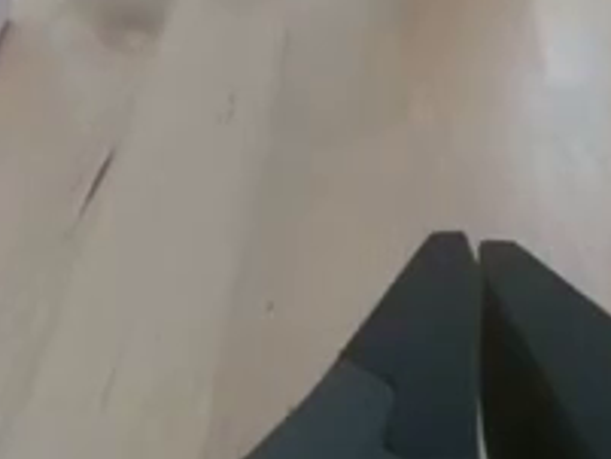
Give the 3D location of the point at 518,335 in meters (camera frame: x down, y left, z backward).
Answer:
(0.009, -0.018, -0.081)

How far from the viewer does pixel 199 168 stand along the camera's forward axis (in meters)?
0.317

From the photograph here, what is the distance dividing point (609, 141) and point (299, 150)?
9.8 centimetres

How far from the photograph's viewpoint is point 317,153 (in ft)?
1.033

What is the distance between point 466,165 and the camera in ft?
0.993

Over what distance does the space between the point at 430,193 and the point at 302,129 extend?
5.3 centimetres

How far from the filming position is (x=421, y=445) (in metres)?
0.064

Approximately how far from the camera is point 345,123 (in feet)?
1.065

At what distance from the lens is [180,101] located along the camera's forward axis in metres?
0.344

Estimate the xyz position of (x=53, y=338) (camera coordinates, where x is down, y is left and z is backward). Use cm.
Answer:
(2.8, 6.6, -27.5)

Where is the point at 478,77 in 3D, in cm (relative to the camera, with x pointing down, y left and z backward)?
(-5.2, -6.0, -33.4)

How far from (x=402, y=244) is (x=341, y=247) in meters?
0.017

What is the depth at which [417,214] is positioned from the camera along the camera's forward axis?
0.290 metres

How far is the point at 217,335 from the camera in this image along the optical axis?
0.880ft

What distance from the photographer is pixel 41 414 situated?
0.845 ft
